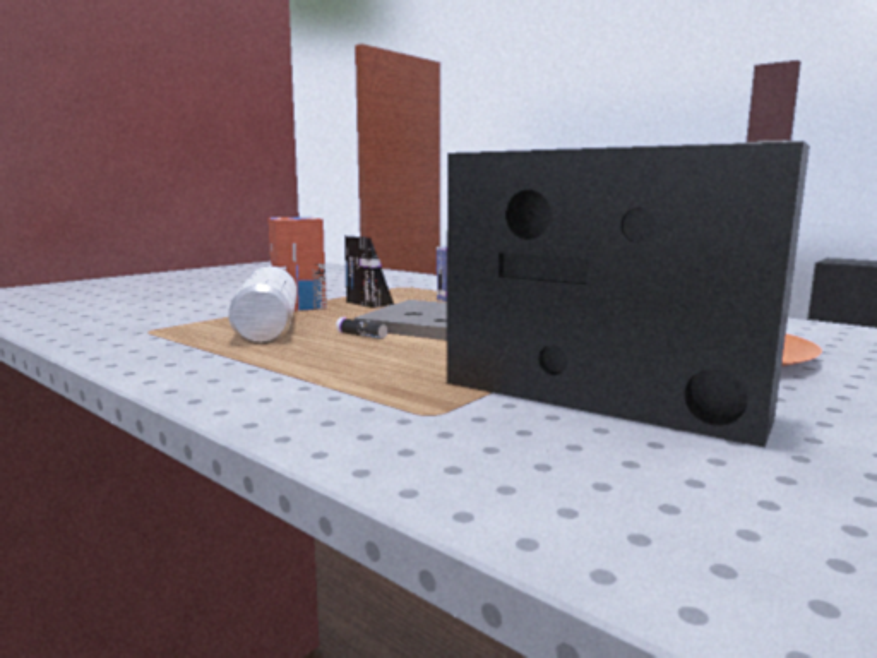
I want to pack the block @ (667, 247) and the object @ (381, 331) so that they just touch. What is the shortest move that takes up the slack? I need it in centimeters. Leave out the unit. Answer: 12
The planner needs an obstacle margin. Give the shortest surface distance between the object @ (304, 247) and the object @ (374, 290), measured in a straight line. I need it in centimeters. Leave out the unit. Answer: 3
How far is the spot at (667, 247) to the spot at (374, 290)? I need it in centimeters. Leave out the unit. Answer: 42
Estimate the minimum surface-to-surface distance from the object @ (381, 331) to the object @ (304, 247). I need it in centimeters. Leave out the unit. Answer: 12
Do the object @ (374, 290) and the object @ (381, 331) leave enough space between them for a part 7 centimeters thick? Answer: yes
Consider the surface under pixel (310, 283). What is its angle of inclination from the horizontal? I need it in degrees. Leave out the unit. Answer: 90
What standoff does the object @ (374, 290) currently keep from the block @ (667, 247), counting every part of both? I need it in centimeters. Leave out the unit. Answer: 26
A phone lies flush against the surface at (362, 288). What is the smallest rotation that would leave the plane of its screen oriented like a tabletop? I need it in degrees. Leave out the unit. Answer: 90
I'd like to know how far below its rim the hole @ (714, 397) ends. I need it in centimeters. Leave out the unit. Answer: 2
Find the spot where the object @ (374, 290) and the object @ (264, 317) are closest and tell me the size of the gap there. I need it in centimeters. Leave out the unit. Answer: 8
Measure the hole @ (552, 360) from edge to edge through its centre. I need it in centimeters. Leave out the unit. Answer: 2
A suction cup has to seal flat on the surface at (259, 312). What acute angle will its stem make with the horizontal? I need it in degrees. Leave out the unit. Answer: 0
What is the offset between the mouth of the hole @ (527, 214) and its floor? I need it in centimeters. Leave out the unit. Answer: 2
